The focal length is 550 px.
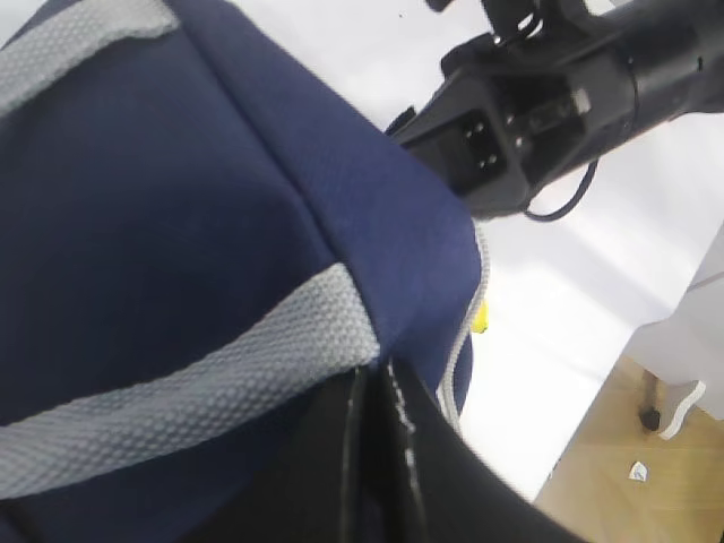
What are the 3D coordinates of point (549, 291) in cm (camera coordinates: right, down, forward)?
(17.5, 3.6, 52.2)

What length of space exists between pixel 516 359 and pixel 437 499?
0.43m

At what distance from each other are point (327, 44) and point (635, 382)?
1.53 m

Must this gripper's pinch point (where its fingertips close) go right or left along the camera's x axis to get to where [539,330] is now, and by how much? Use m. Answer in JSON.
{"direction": "right", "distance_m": 0.155}

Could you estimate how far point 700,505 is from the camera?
5.169ft

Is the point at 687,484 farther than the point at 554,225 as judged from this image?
Yes

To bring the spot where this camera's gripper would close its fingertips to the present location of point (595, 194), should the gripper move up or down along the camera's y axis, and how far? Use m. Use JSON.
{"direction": "up", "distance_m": 0.096}

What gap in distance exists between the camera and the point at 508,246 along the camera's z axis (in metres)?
0.53

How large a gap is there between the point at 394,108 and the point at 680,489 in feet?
5.09

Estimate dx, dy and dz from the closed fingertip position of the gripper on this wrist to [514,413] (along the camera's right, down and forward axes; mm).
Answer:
(120, 97, 328)

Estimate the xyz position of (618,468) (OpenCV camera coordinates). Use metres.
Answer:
(0.695, 0.586, 1.525)

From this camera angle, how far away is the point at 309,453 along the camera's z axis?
81 mm

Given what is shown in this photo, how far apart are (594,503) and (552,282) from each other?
1.19m

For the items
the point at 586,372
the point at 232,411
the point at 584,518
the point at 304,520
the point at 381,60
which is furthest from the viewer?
the point at 584,518

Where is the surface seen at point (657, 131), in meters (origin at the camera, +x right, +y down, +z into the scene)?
(0.379, -0.155, 0.720)

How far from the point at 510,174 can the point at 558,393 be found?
0.941 feet

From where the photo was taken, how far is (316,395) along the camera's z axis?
0.10m

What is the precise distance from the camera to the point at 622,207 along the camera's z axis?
62.2cm

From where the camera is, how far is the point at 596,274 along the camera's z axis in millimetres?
558

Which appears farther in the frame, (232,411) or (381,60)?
(381,60)

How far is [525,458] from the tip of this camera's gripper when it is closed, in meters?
0.36

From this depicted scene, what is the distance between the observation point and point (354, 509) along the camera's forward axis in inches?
2.79

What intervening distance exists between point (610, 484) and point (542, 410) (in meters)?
1.25

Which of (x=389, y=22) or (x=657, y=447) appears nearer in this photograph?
(x=389, y=22)

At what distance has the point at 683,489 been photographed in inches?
62.06

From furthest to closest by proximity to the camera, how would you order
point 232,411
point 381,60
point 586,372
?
point 381,60 → point 586,372 → point 232,411

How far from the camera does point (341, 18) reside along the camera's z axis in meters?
0.59
